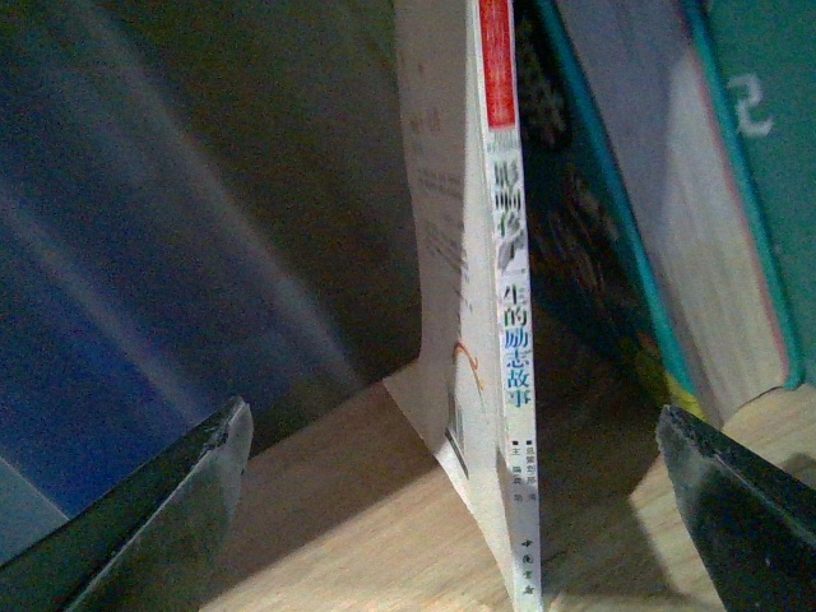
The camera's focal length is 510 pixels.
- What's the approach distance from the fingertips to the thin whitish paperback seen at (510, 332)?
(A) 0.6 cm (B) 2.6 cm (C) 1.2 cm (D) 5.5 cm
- B
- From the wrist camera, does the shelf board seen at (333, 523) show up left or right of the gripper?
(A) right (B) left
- B
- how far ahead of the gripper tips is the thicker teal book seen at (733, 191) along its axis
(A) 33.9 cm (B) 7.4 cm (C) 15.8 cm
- B
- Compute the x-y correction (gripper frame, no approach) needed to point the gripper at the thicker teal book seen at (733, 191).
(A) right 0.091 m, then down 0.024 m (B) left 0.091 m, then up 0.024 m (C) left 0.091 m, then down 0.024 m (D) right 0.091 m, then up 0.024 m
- D
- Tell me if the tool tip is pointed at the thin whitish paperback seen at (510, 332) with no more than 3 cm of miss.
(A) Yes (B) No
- A
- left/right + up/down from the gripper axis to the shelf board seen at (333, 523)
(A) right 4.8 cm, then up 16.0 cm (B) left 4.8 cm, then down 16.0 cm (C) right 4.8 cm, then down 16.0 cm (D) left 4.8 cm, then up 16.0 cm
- B
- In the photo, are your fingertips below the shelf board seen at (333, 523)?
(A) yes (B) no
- B
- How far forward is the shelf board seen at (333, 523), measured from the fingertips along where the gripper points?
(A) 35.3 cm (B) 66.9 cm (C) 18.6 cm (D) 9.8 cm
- D
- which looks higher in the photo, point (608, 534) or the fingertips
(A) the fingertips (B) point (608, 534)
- A
